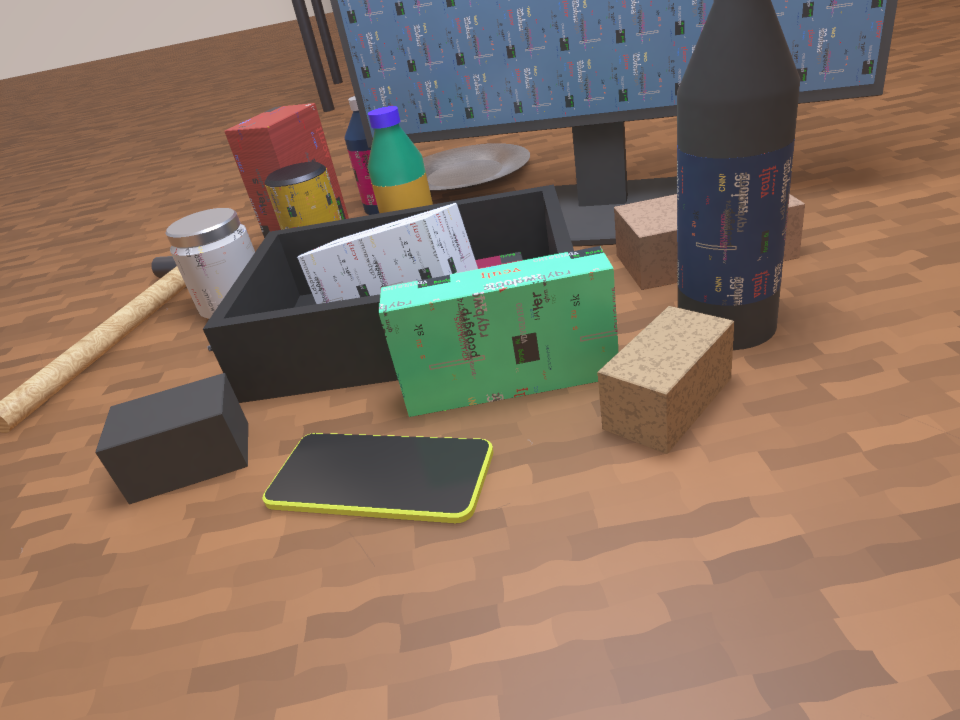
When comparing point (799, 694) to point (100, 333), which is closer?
point (799, 694)

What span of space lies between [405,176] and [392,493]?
361 mm

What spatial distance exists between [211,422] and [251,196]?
0.382 metres

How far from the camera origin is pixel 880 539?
0.343m

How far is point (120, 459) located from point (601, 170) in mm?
560

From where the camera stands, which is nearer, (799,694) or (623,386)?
(799,694)

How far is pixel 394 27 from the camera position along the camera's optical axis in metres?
0.698

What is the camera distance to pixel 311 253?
57.7 centimetres

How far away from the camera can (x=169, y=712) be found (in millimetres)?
329

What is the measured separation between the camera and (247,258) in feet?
2.242

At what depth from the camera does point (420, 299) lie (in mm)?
454

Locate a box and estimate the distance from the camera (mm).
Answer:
(501, 330), 465 mm

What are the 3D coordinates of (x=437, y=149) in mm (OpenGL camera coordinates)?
(-73, 362, -1121)

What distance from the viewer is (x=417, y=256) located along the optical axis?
0.541 meters

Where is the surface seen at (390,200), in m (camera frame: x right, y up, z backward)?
(-0.092, 0.164, -0.672)

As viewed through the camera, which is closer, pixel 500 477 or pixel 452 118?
pixel 500 477

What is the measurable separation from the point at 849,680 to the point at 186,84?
2.797 metres

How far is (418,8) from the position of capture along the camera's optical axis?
68.1cm
